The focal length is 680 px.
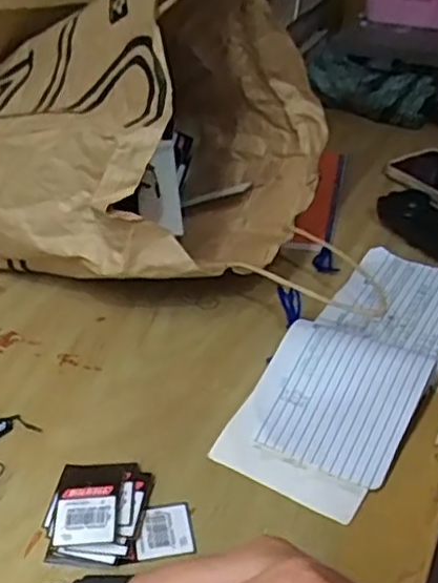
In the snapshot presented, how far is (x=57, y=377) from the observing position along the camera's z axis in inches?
19.90

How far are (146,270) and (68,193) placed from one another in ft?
0.259

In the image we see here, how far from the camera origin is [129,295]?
57.8cm

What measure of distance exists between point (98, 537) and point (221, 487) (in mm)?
85

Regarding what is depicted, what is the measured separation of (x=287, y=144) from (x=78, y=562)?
41.1 centimetres

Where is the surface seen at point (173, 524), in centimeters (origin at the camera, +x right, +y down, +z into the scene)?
(-2.7, 13.9, 39.4)

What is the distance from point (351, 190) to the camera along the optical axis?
75.5 centimetres

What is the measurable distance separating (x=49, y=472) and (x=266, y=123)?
0.376 m

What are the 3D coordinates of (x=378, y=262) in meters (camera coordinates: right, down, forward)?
(0.138, -0.025, 0.606)

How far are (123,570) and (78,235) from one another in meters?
0.247

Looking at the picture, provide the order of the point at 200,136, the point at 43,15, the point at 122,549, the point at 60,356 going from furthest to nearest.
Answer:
the point at 200,136 > the point at 43,15 > the point at 60,356 > the point at 122,549

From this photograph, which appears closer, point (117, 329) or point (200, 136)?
point (117, 329)

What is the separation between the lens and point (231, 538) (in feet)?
1.279

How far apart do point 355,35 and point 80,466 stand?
31.54 inches

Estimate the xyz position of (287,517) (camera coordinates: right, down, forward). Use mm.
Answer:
(41, 135, 399)

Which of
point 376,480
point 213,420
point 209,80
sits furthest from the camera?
point 209,80

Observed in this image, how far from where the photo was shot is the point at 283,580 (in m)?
0.186

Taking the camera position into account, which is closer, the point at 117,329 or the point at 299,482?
the point at 299,482

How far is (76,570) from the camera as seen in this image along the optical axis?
1.203ft

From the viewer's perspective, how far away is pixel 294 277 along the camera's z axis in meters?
0.621

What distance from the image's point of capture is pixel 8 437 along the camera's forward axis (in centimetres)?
45.0

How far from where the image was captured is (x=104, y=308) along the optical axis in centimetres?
56.8

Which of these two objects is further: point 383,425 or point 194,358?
point 194,358
